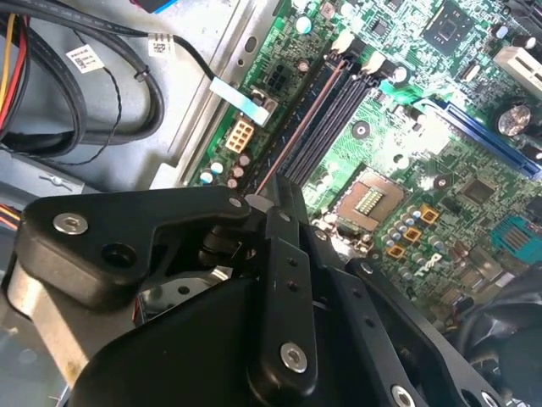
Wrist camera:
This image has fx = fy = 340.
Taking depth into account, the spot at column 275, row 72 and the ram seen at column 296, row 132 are 38 mm apart.
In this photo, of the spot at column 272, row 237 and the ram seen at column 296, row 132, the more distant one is the ram seen at column 296, row 132.
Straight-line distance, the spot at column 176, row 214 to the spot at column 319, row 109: 142 mm.
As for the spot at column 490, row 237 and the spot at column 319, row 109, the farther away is the spot at column 490, row 237.
